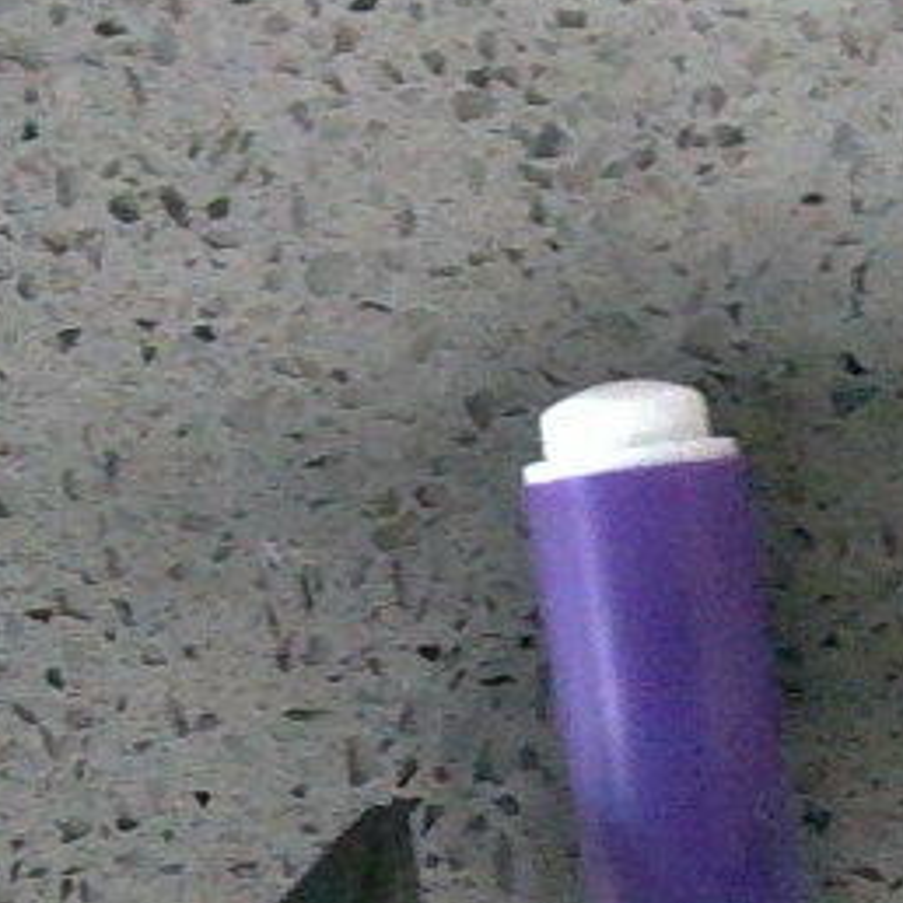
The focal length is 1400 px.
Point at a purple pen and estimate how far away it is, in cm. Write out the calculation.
Position in the image: (642, 530)
Endpoints: (588, 901), (800, 870)
Size in the image = √((800 - 588)² + (901 - 870)²) = 214 px
Real size ≈ 1.5 cm
Depth = focal length · real size / size in the image = 1400 · 1.5 / 214 = 9.8 cm
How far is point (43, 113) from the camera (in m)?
0.109
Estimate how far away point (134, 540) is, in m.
0.110
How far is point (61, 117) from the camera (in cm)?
10.9
